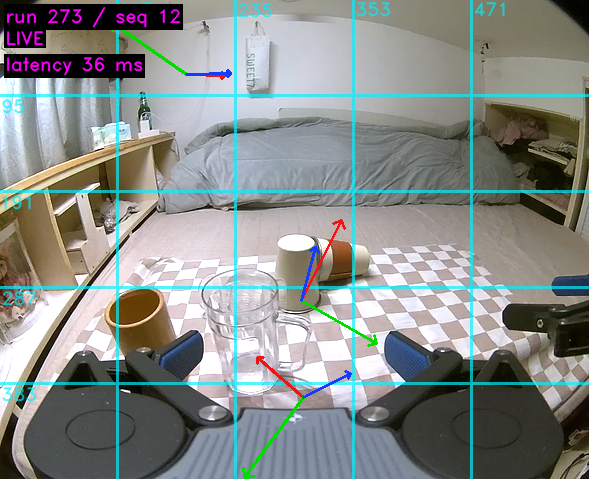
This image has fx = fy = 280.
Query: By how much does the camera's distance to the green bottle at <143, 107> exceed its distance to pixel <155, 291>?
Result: The green bottle at <143, 107> is farther by 815 mm.
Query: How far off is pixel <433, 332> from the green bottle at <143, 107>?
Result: 1546 mm
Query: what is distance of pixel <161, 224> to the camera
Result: 907 mm.
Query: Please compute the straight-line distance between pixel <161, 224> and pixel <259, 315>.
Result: Just about 827 mm.
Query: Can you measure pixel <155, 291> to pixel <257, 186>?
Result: Somewhere around 839 mm.
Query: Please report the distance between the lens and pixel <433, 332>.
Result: 378 mm from the camera.
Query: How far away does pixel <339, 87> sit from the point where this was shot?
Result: About 1235 mm.
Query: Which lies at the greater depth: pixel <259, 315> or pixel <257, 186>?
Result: Pixel <257, 186> sits farther back.
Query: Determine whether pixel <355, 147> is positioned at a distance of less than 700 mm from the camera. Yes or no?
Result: No.
